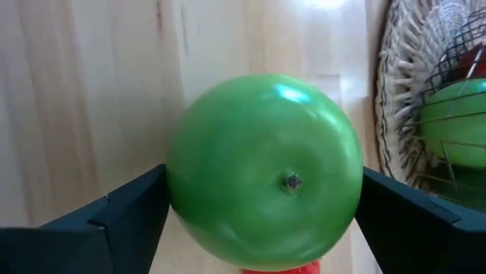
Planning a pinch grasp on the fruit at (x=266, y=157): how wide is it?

Around 2.6 inches across.

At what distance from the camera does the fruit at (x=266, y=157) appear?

It's 2.9 inches away.

